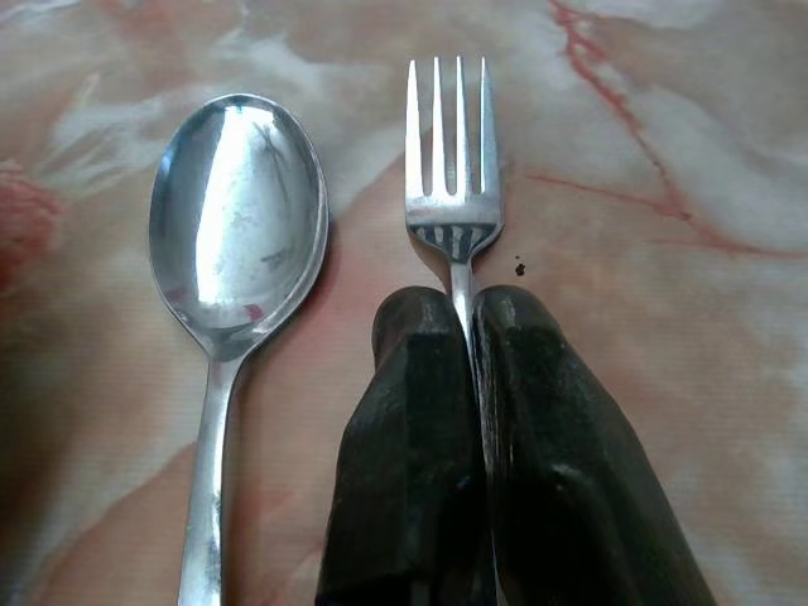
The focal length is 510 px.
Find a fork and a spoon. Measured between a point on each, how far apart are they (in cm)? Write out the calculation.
Fork: at (461, 221), depth ≈ 11.4 cm
Spoon: at (240, 207), depth ≈ 11.5 cm
Difference in the image plane ≈ 5.0 cm
Depth difference = 11.5 − 11.4 = 0.1 cm
Straight-line distance = √(difference in the image plane² + depth difference²) = √(5.0² + 0.1²) = 5.0 cm
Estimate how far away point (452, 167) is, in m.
0.130
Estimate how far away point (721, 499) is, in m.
0.087
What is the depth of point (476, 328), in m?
0.093
